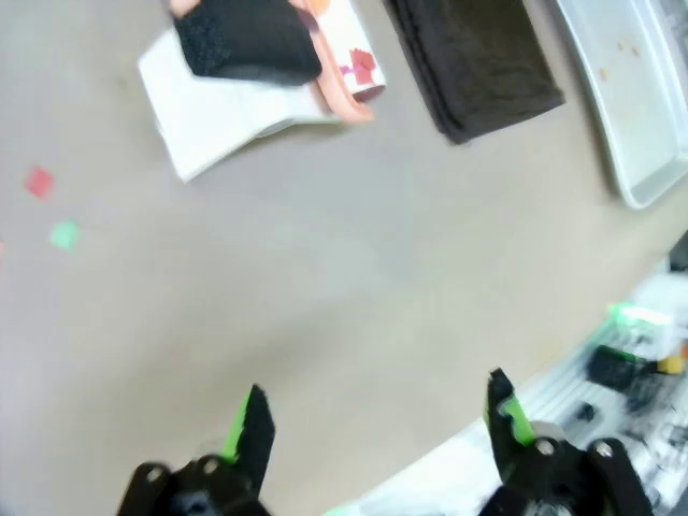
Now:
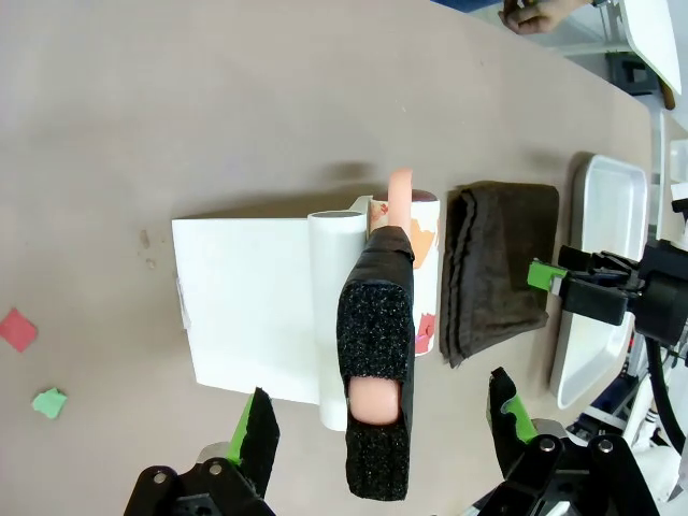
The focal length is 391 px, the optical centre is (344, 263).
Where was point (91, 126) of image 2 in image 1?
[72, 33]
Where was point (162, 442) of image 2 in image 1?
[164, 253]
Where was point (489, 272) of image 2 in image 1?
[453, 41]
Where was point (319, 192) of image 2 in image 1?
hidden
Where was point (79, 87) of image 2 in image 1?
[60, 18]
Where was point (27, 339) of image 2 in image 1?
[44, 184]
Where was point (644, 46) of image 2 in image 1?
out of view
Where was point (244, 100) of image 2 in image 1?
out of view
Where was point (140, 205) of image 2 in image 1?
[112, 63]
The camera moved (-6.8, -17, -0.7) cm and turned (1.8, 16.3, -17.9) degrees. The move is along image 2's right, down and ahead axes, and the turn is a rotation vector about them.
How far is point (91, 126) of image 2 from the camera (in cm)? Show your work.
In image 1: (72, 33)
Lens distortion: too large to triangulate
Depth by eye ≈ 16.9 cm
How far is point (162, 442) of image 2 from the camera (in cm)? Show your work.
In image 1: (164, 253)
Lens distortion: too large to triangulate
Depth by eye ≈ 22.3 cm
